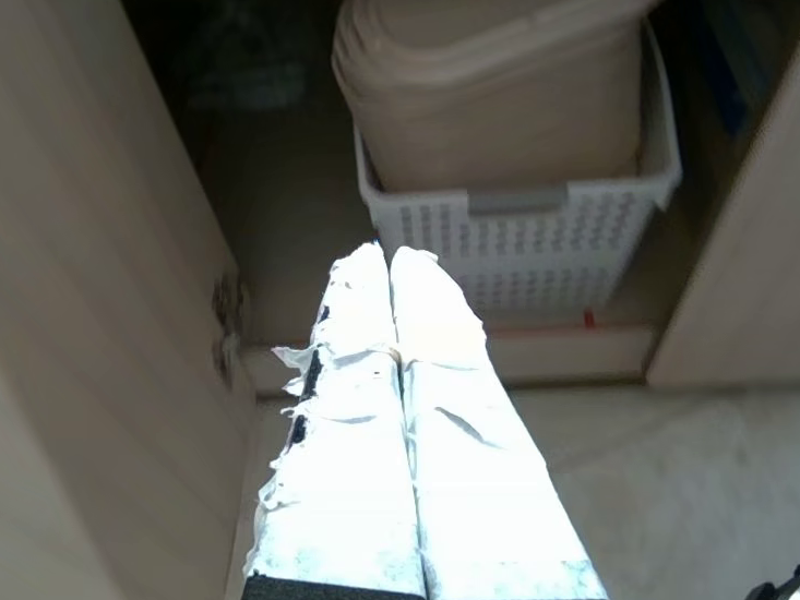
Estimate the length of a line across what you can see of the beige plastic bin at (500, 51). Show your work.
Actual span ≈ 23.4 cm
Edges: (333, 56), (640, 48)
Span in the image = √((640 − 333)² + (56 − 48)²) = 307 px
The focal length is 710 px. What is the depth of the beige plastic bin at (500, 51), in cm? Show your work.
Depth = focal length × actual span / span in the image = 710 × 23.4 / 307 = 54.1 cm
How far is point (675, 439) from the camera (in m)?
0.725
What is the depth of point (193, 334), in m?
0.595
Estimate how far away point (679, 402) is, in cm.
74.6
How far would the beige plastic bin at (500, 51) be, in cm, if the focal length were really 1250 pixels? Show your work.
Depth = focal length × actual span / span in the image = 1250 × 23.4 / 307 = 95.3 cm
